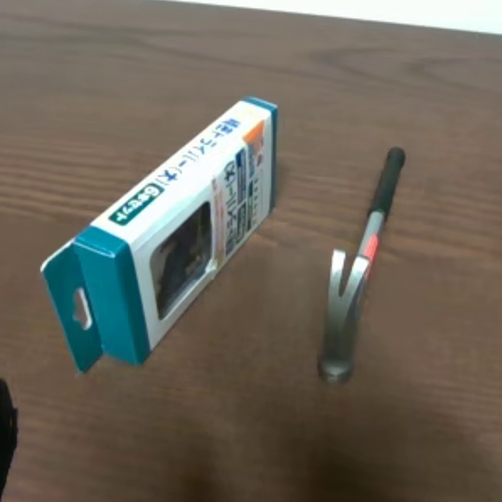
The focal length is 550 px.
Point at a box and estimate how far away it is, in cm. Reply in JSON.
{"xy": [127, 273], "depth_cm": 22.3}
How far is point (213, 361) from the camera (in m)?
0.27
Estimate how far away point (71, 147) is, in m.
0.39
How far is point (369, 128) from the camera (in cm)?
43.4
